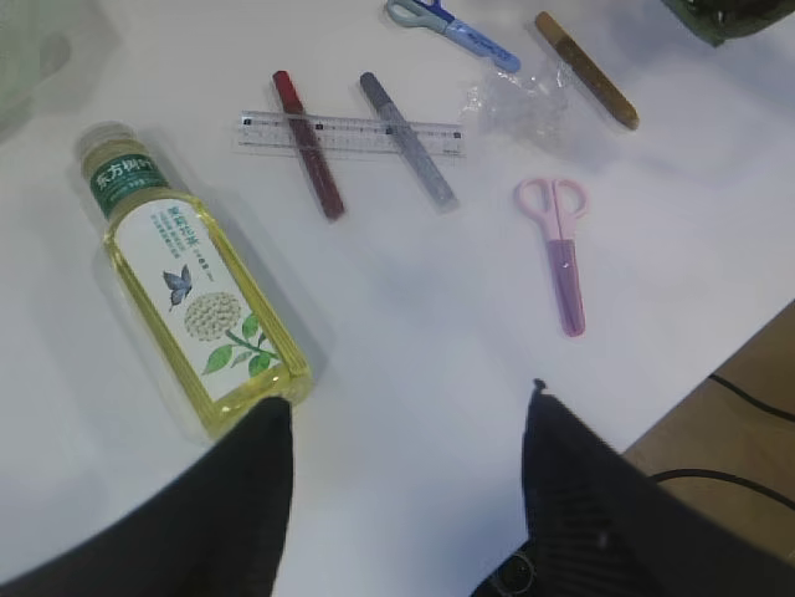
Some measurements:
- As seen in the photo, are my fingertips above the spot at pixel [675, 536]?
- Yes
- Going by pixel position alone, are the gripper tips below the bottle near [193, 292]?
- Yes
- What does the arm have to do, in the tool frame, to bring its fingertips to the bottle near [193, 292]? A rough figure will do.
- Left by 11 centimetres, down by 5 centimetres, forward by 19 centimetres
